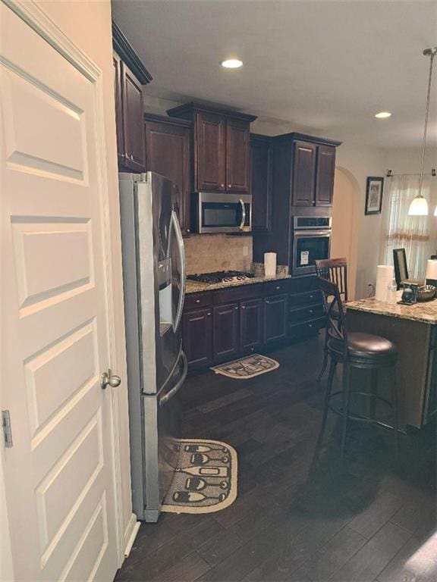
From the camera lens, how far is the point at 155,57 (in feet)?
9.41

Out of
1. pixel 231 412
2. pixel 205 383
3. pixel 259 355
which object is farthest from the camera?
pixel 259 355

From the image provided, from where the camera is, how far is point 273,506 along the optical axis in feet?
6.91

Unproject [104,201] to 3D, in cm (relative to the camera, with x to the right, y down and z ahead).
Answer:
(-43, -34, 146)

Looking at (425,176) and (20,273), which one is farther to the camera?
(425,176)

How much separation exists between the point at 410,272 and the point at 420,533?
591 centimetres

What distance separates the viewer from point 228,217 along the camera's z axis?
4105 millimetres

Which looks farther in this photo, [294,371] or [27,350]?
[294,371]

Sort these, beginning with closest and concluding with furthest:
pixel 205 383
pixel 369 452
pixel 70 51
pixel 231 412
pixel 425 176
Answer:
pixel 70 51 < pixel 369 452 < pixel 231 412 < pixel 205 383 < pixel 425 176

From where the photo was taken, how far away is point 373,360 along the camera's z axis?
246 cm

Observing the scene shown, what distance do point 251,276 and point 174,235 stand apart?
2.36m

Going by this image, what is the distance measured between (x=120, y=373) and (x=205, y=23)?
84.3 inches

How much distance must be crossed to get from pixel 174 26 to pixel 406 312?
238 centimetres

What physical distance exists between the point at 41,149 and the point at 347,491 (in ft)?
7.54

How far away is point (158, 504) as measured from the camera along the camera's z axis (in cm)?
198

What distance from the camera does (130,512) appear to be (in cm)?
188

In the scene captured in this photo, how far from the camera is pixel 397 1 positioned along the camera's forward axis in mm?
2160

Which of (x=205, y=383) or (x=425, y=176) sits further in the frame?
(x=425, y=176)

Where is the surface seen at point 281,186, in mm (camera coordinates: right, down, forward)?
(750, -1236, 4555)

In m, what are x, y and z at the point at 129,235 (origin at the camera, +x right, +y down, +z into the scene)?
(-0.41, -0.25, 1.75)

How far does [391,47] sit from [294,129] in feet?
8.46

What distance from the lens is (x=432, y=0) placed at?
7.05 ft

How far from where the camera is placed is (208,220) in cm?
392
